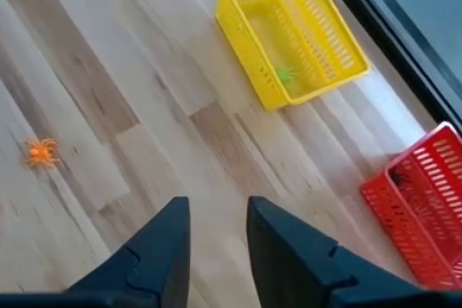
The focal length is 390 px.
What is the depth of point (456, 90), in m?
1.768
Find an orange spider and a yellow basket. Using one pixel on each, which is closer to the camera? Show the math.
Orange spider: pixel (42, 157), depth ≈ 33.4 cm
Yellow basket: pixel (301, 56), depth ≈ 44.5 cm
Compare the depths: 33.4 < 44.5
Closer to the camera: orange spider
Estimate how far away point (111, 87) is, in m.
0.372
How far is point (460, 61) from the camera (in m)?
1.838
